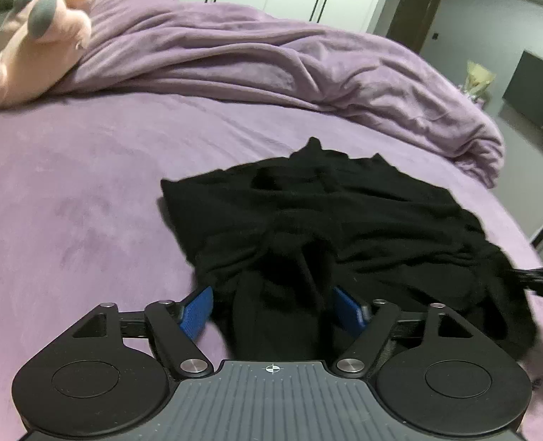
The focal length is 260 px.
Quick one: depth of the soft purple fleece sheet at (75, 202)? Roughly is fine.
206mm.
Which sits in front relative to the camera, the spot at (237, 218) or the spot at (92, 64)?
The spot at (237, 218).
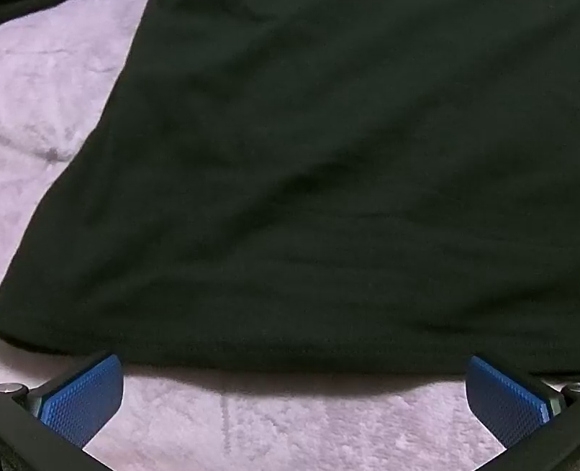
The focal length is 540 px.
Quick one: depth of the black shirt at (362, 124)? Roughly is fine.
283mm.
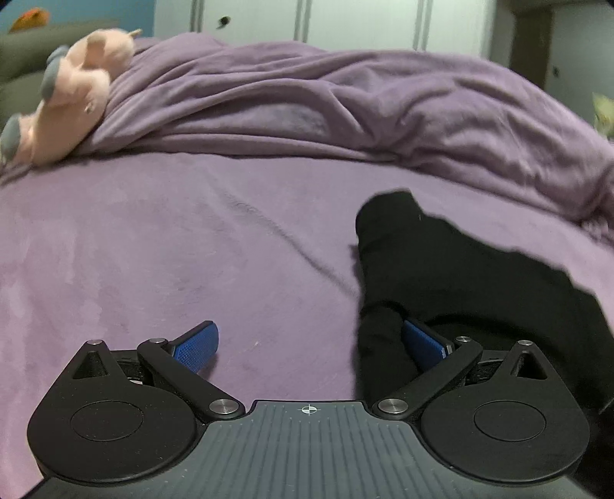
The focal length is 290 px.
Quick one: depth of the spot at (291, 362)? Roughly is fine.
157mm.
